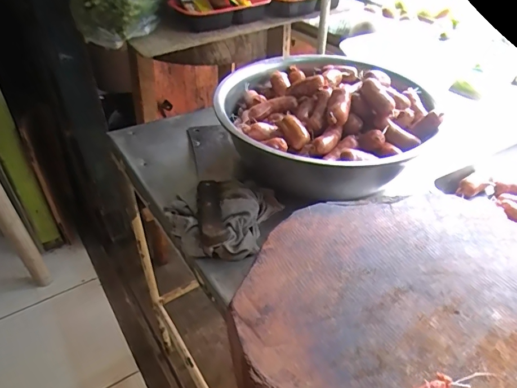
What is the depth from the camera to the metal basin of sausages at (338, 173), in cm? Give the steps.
Edges: (212, 103), (438, 105)
Actual span across the view ≈ 39.0 cm
Span in pixels = √((438 - 212)² + (105 - 103)²) = 226 px
Focal length ≈ 410 px
Depth = focal length × actual span / span in pixels = 410 × 39.0 / 226 = 70.8 cm
